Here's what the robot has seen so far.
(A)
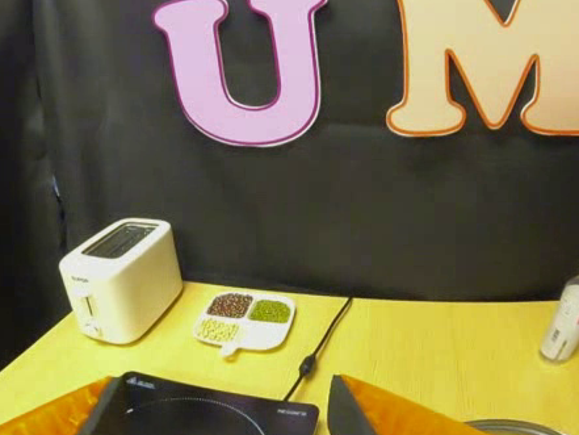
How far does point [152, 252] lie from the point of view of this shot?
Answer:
roughly 67.1 centimeters
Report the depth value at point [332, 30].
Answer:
roughly 55.1 centimeters
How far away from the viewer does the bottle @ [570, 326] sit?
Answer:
roughly 48.6 centimeters
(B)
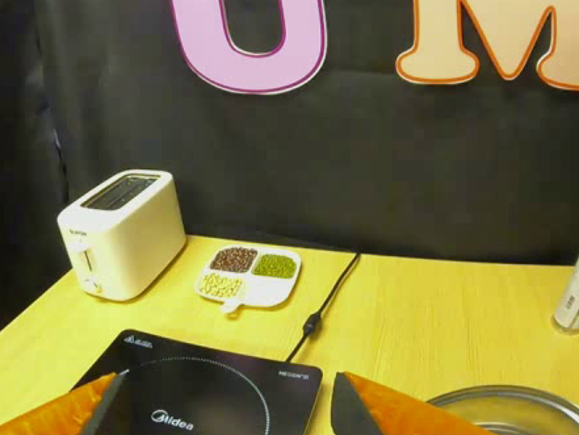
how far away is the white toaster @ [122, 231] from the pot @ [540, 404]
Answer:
roughly 60.6 centimeters
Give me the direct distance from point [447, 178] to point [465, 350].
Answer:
roughly 28.8 centimeters
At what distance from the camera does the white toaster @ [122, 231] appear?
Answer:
roughly 58.6 centimeters
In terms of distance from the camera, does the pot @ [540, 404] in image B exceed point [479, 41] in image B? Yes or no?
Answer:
no
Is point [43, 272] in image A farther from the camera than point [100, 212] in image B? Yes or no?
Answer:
yes
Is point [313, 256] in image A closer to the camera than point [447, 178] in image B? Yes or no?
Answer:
no
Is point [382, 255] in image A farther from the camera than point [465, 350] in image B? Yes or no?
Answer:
yes
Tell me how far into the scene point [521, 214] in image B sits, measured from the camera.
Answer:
roughly 60.9 centimeters
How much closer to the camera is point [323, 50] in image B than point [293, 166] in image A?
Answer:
10.5 centimeters
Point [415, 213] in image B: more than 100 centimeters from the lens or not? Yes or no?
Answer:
no
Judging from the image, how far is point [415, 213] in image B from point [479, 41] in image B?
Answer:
roughly 31.8 centimeters
